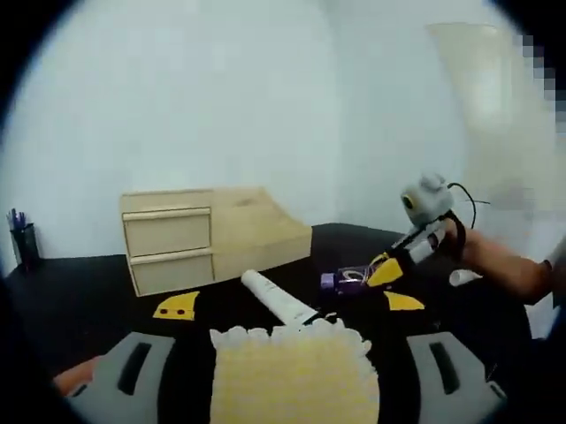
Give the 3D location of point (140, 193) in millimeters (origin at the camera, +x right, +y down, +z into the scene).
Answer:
(-185, -23, 182)

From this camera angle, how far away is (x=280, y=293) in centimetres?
22.6

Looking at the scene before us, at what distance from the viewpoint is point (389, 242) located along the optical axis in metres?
0.495

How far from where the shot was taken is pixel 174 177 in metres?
0.386

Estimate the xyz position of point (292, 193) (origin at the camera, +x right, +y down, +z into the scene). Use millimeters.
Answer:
(19, -60, 631)

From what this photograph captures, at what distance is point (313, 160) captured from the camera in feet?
2.207

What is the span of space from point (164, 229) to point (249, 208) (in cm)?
25.0

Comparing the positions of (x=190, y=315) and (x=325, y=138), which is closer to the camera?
(x=190, y=315)

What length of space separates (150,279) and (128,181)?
0.859 ft

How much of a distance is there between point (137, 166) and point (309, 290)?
442mm

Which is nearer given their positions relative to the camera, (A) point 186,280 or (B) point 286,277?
(A) point 186,280

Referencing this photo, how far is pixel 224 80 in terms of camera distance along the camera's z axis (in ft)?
1.355

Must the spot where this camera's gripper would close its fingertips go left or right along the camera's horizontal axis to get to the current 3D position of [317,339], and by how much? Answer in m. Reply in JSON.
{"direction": "right", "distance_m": 0.030}

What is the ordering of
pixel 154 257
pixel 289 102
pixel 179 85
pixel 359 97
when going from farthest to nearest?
pixel 359 97 → pixel 289 102 → pixel 179 85 → pixel 154 257

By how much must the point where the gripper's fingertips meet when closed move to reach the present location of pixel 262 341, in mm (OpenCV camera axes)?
(-19, 64, 10)

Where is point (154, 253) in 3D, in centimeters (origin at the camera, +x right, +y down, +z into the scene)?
(-17.9, 5.6, 20.2)

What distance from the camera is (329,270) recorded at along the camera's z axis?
1.081ft

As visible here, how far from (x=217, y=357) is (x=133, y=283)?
6.78 inches

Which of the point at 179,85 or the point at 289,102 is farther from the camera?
the point at 289,102

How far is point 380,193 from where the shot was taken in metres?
0.647

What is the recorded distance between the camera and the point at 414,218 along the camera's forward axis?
0.805ft

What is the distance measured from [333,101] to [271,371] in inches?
34.93

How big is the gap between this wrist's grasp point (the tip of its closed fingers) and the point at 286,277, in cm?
19.0

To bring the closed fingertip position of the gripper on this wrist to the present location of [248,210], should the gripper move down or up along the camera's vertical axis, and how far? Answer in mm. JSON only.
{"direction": "up", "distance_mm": 53}

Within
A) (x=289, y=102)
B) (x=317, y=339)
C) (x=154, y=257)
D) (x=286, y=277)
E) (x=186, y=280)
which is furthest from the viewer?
(x=289, y=102)

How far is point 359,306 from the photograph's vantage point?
0.212m

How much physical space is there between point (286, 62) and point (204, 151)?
1.522 ft
